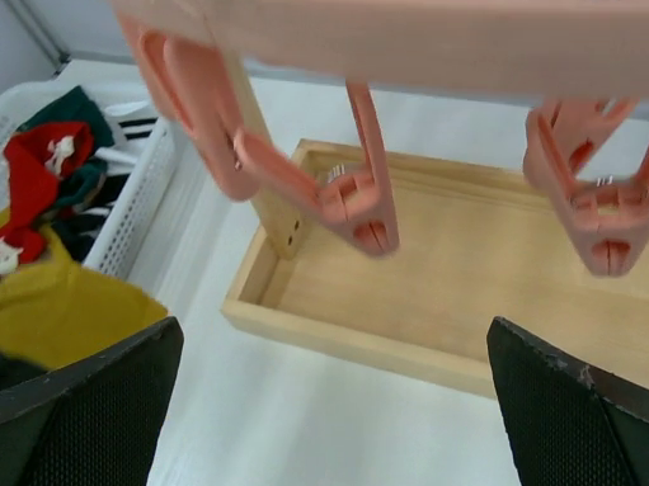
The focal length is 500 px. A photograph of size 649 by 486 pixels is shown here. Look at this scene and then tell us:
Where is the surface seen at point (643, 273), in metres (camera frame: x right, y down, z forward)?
(0.325, 0.031, 0.489)

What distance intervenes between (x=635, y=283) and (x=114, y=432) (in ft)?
1.710

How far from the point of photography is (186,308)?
0.572m

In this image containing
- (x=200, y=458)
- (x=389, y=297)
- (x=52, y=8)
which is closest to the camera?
(x=200, y=458)

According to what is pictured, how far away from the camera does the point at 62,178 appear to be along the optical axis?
0.622 meters

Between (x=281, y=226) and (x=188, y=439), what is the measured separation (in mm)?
234

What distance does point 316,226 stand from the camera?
0.596 m

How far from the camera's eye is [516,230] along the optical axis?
0.542m

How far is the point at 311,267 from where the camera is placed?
1.856 ft

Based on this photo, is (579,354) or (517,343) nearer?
(517,343)

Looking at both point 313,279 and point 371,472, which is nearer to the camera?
point 371,472

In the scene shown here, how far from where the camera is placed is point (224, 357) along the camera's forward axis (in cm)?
53.0

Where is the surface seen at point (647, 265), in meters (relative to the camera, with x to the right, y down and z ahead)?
(0.331, 0.023, 0.492)

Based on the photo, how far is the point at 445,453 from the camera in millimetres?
438

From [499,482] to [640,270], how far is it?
25.9 centimetres

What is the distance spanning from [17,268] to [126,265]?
112 millimetres

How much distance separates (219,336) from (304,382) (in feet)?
0.366

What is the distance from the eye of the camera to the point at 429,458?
1.437 feet

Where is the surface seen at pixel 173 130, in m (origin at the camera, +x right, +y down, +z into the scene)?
(-0.220, -0.164, 0.739)

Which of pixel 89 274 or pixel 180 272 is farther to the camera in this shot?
pixel 180 272

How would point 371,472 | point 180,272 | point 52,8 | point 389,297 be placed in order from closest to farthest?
point 371,472 < point 389,297 < point 180,272 < point 52,8

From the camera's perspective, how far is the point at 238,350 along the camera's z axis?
0.531 m

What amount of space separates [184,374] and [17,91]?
0.453m
